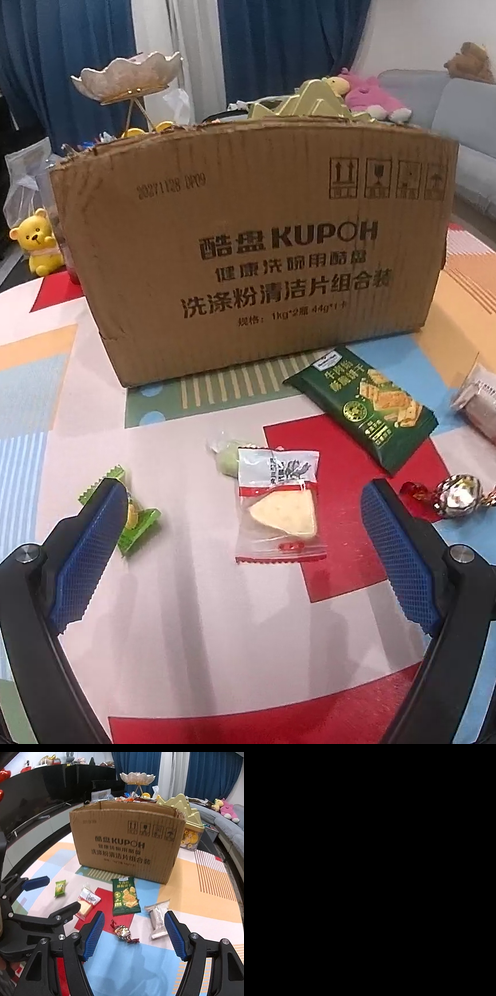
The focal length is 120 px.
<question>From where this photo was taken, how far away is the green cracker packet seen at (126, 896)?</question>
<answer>224 mm</answer>
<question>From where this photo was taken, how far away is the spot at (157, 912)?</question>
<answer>179 mm</answer>
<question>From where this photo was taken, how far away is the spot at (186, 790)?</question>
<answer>1689 mm</answer>
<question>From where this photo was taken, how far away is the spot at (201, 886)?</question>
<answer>245 mm</answer>
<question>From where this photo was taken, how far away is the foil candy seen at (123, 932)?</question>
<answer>166 mm</answer>
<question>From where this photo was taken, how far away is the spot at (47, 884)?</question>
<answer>183 mm</answer>
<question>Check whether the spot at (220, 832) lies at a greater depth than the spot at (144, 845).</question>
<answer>Yep</answer>
